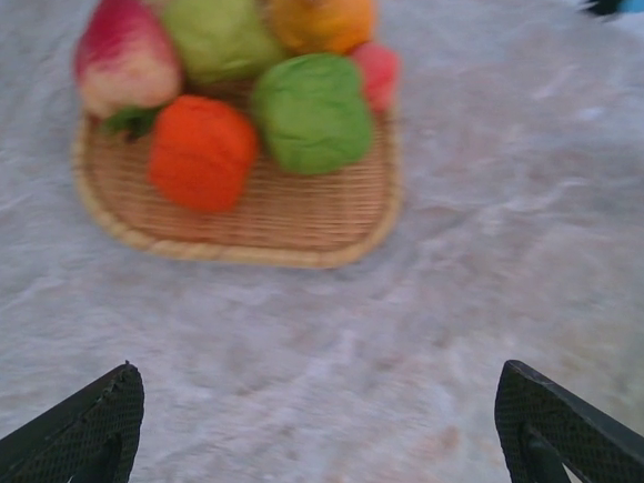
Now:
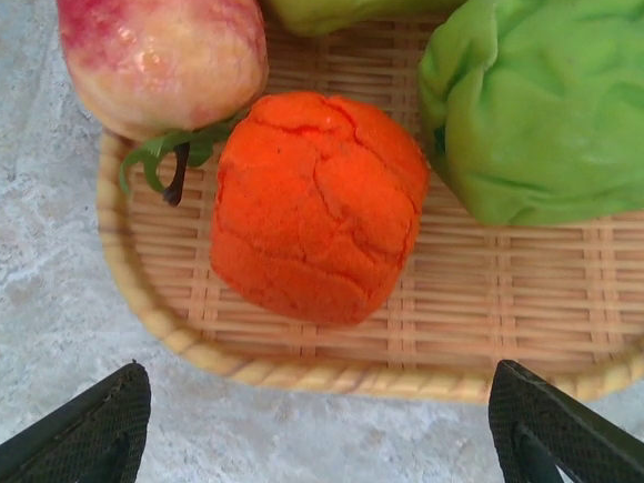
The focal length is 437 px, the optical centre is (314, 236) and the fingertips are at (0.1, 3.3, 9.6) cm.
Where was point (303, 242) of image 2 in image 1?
[198, 150]
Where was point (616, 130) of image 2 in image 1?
[320, 114]
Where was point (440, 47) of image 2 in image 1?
[257, 87]
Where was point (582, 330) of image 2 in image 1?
[338, 232]
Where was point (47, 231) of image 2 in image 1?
[22, 182]
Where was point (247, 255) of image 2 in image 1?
[169, 158]
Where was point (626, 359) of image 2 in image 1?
[358, 242]
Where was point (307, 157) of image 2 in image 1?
[200, 117]
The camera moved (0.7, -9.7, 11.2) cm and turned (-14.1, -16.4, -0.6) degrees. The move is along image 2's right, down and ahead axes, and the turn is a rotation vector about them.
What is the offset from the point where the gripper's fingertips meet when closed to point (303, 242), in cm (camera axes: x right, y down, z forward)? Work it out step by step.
Same point in image 1: (198, 150)
Lens distortion: small
With the camera's turn undone = (198, 150) rotated by (14.1, 16.4, 0.6) degrees = (324, 34)
Parallax in y = 34 − 242 = -208 px
Pixels from centre = 34 − 236 = -202 px
Depth = (focal length × move down − pixels from centre × move ahead) / parallax = (437 × (-9.7) − (-202) × 11.2) / (-208) = (-4238.9 − (-2262.4)) / (-208) = -1976.5 / (-208) = 9.5 cm
Right of the camera = (x − centre x) × depth / focal length = (303 − 314) × 9.5 / 437 = -0.2 cm
Down from the camera = (y − centre y) × depth / focal length = (242 − 236) × 9.5 / 437 = 0.1 cm
Offset = (right, down, depth) − fingertips = (-0.2, 0.1, 9.5) − (0.1, 3.3, 9.6) = (-0.3, -3.2, -0.1) cm
Between the fingers? no
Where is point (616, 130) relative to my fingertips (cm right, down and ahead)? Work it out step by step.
Same point in image 1: (320, 114)
Lens distortion: small
With the camera's turn undone = (320, 114) rotated by (14.1, 16.4, 0.6) degrees = (460, -23)
Parallax in x = 460 − 616 = -156 px
Pixels from centre = 460 − 314 = 146 px
Depth = (focal length × move right − pixels from centre × move ahead) / parallax = (437 × 0.7 − 146 × 11.2) / (-156) = (305.9 − 1635.2) / (-156) = -1329.3 / (-156) = 8.5 cm
Right of the camera = (x − centre x) × depth / focal length = (616 − 314) × 8.5 / 437 = 5.9 cm
Down from the camera = (y − centre y) × depth / focal length = (130 − 236) × 8.5 / 437 = -2.1 cm
Offset = (right, down, depth) − fingertips = (5.9, -2.1, 8.5) − (0.1, 3.3, 9.6) = (5.8, -5.4, -1.1) cm
Between the fingers? no
